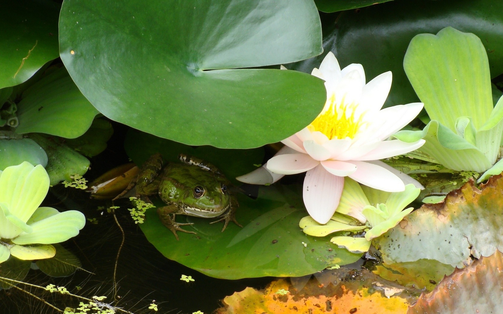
(1) Of the white water lily at (346, 139) and the frog at (185, 190), which lies nearer to the camera?
Solution: the white water lily
